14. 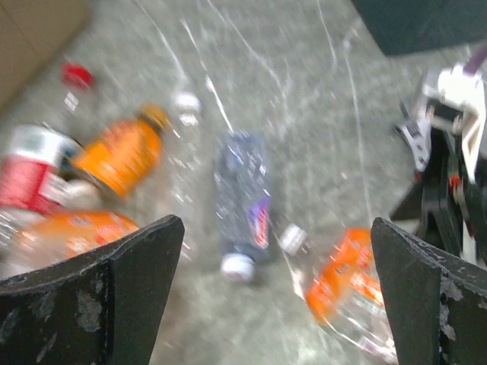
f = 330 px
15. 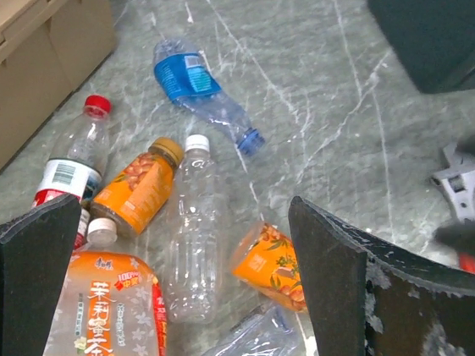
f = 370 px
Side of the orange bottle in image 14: left.
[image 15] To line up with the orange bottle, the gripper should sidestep left.
